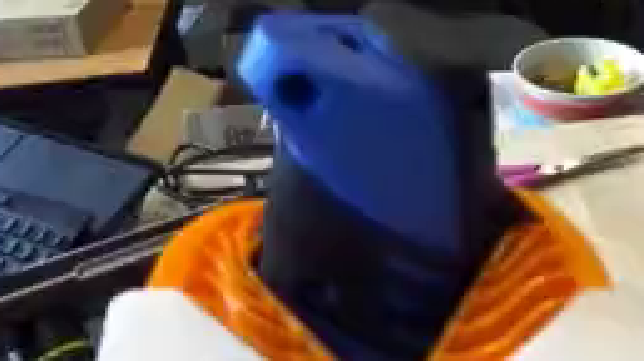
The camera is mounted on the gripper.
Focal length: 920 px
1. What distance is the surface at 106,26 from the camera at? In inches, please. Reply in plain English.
That's 65.9 inches.
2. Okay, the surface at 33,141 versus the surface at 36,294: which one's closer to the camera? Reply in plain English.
Should be the surface at 36,294.
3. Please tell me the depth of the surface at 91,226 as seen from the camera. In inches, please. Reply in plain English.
Maybe 31.9 inches.
